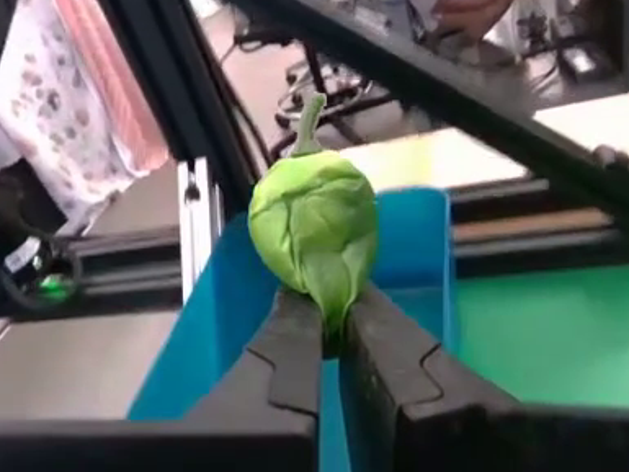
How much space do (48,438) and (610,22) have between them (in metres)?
1.932

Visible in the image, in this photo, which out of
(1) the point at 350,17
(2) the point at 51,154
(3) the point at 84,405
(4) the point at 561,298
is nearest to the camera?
(1) the point at 350,17

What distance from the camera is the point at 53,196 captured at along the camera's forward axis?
7.166 ft

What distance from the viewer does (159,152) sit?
2673 millimetres

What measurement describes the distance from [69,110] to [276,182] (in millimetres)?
2452

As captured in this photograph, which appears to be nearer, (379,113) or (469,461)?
(469,461)

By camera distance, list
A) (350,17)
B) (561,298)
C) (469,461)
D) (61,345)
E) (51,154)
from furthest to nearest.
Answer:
(51,154) → (61,345) → (561,298) → (350,17) → (469,461)

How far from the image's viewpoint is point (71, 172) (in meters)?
2.257

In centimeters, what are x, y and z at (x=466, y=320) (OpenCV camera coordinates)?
(7.8, 4.4, 28.6)

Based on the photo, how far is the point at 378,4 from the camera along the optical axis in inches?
60.07

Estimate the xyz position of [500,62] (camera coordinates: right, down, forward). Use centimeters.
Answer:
(67.8, -63.8, 200.2)

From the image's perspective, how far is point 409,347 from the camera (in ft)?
0.250

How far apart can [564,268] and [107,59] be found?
8.371 feet

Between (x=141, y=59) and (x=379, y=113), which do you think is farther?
(x=379, y=113)

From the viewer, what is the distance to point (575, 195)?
26.8 cm

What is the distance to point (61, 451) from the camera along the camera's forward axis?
35 millimetres

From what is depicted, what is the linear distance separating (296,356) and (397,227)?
223 mm

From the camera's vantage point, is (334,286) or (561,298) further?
(561,298)

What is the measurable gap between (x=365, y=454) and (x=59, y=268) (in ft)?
1.394

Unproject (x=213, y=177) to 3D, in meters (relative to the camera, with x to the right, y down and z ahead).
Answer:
(-0.059, -0.034, 0.300)

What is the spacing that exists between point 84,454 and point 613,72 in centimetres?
191.6

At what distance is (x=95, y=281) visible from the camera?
40.4 cm

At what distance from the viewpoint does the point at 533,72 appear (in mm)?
1862
